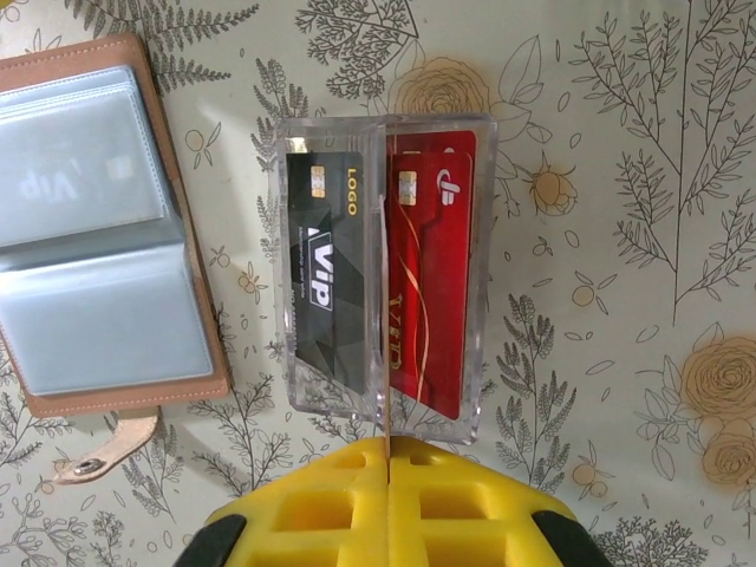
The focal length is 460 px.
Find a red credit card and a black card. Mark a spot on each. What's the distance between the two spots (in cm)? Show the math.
Red credit card: at (429, 206), depth: about 14.5 cm
Black card: at (326, 189), depth: about 16.2 cm
Offset in the image plane: about 3.5 cm
Depth offset = 16.2 - 14.5 = 1.7 cm
Distance = sqrt(offset in the image plane^2 + depth offset^2) = sqrt(3.5^2 + 1.7^2) = 3.9 cm
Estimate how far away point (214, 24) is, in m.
0.18
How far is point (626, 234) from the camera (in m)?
0.19
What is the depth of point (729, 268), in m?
0.19
